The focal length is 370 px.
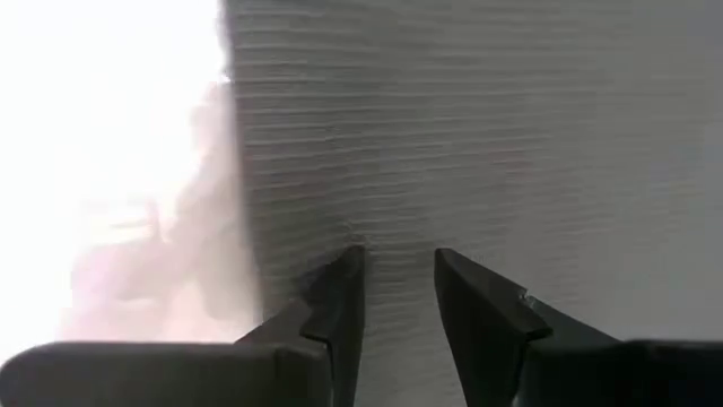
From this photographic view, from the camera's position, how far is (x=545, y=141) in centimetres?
12.6

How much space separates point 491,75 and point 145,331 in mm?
129

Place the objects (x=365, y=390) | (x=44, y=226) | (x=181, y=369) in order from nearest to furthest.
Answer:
(x=181, y=369)
(x=44, y=226)
(x=365, y=390)

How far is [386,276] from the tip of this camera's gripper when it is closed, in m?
0.006

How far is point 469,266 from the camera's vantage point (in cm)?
9.0

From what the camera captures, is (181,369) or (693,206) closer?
(181,369)

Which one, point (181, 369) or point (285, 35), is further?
point (285, 35)

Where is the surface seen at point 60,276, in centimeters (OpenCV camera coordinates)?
(-7.9, 1.8, 9.4)

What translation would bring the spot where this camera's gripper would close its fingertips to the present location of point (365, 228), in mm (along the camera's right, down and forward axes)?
(-10, -13, 2)

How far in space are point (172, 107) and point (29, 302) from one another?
62 mm

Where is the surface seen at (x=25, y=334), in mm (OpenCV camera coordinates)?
(-88, 33, 94)

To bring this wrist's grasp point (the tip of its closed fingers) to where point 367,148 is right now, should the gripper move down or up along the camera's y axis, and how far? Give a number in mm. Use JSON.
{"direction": "up", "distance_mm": 36}

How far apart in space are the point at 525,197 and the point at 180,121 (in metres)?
0.111

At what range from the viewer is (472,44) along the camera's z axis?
11.2cm

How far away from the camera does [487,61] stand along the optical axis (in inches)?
4.50

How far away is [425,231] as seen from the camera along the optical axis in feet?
0.385

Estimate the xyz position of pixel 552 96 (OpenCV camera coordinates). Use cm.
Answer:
(6.4, -3.8, 12.3)

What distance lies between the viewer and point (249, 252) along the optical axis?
0.340ft

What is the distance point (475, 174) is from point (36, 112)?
11.9 cm

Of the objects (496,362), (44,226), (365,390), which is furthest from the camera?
(365,390)

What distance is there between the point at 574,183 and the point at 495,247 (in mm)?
38

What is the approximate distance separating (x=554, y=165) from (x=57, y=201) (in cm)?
14.9

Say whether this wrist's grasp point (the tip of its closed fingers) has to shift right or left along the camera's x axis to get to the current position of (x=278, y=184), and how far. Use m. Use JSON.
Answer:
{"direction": "left", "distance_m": 0.034}

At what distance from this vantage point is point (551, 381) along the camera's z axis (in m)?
0.051

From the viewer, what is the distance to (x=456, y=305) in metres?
0.087

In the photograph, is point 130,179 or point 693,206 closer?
point 130,179

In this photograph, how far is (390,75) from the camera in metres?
0.104
